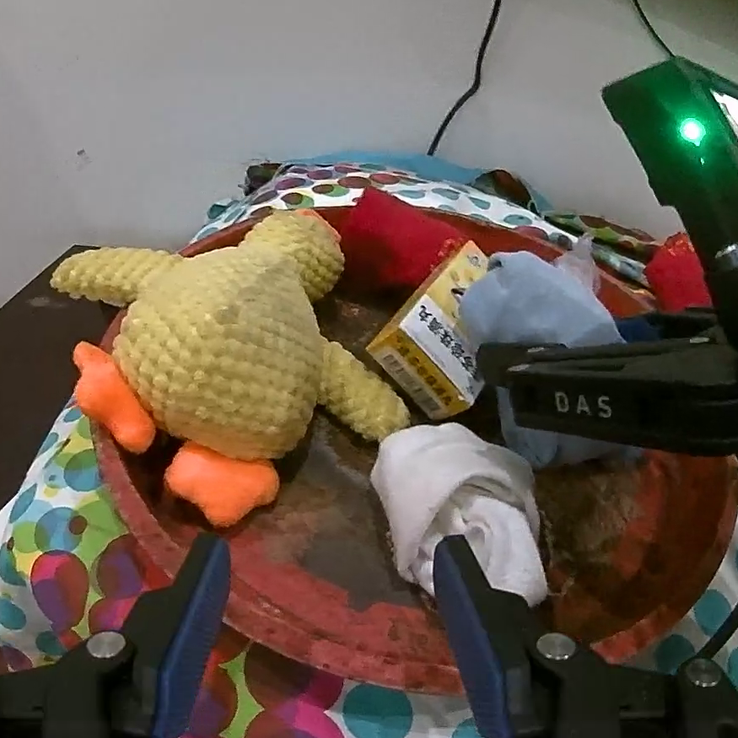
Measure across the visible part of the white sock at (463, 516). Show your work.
True size ≈ 5.5 cm
Edge pixels: (388, 525), (538, 508)
Size in the image = √((538 − 388)² + (525 − 508)²) = 151 px
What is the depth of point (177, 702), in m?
0.07
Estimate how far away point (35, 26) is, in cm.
45.0
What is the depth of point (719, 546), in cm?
16.0
